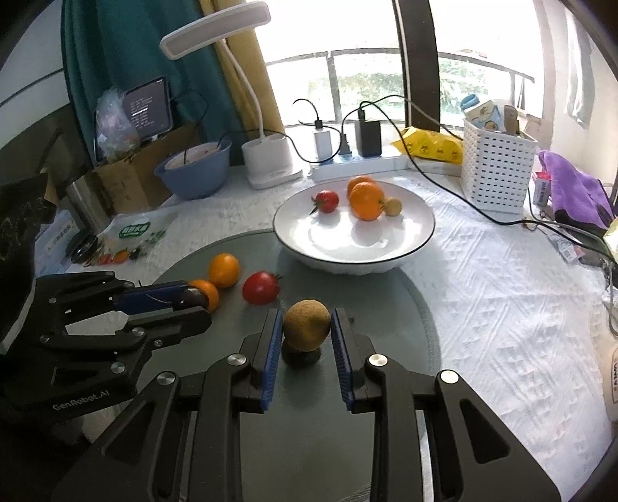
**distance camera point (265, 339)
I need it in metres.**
roughly 0.092 m

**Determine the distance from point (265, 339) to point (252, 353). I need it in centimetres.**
roughly 1.0 cm

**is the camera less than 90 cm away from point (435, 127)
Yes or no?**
yes

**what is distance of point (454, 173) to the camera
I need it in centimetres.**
roughly 34.1 cm

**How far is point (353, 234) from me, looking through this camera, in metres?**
roughly 0.261 m

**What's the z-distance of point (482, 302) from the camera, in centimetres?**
roughly 16.8 cm

